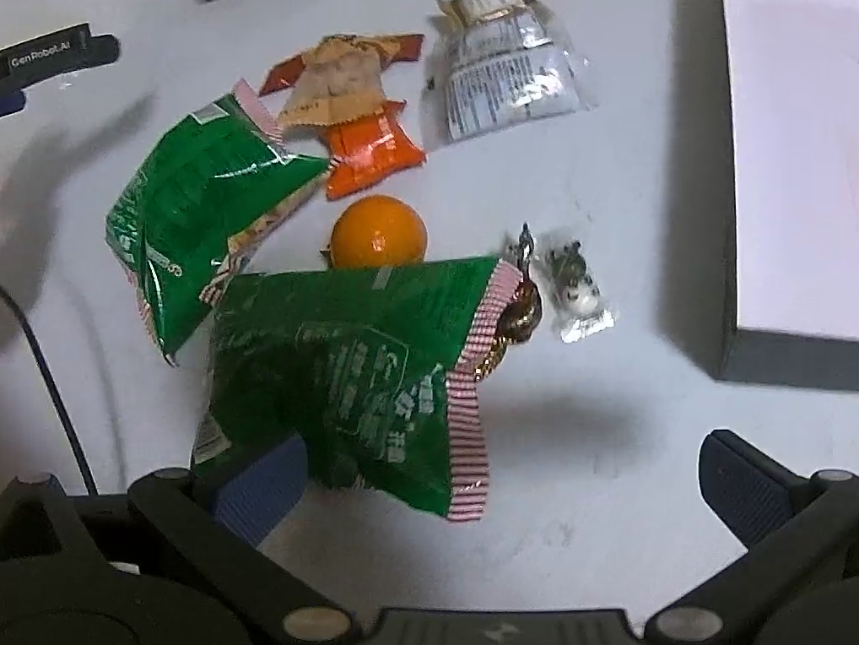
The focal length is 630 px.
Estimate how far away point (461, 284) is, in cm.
23.9
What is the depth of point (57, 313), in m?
0.34
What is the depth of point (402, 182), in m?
0.33
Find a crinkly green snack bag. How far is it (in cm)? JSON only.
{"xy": [354, 376], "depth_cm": 19.7}
